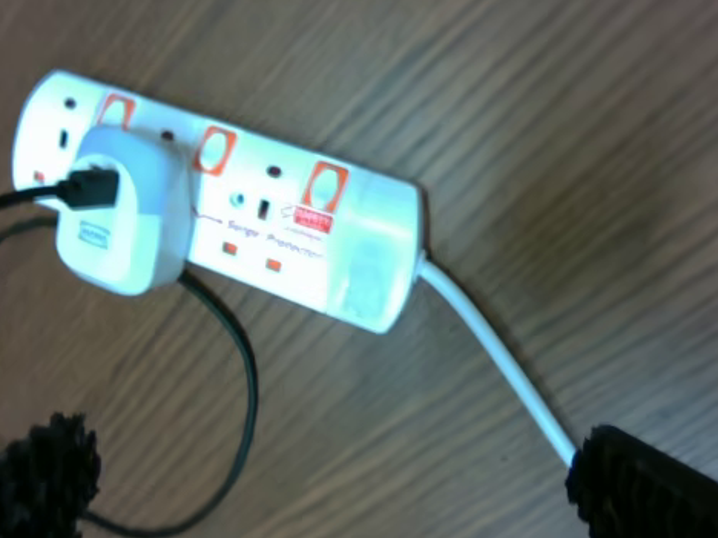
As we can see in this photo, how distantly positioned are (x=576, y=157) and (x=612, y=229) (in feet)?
0.111

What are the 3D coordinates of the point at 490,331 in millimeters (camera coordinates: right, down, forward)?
(56, 27, 215)

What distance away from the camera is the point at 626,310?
0.215 m

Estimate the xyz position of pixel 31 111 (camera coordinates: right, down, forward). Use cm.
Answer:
(-15.7, -7.6, 23.2)

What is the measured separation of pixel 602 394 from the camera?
0.731ft

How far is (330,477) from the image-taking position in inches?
10.24

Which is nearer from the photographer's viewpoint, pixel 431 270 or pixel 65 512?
pixel 65 512

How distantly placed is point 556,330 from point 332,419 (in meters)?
0.117

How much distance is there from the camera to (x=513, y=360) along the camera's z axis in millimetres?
216

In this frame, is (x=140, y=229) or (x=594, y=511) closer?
(x=594, y=511)

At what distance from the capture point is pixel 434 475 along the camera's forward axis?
0.247 metres

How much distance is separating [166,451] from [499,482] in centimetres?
18.2

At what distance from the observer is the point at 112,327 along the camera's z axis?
275mm

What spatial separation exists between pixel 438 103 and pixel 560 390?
13.9 cm

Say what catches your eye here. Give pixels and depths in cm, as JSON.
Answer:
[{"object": "white adapter", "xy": [123, 232], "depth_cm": 19.6}]

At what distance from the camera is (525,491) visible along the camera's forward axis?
0.238 meters

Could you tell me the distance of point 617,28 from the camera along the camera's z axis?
0.650 feet
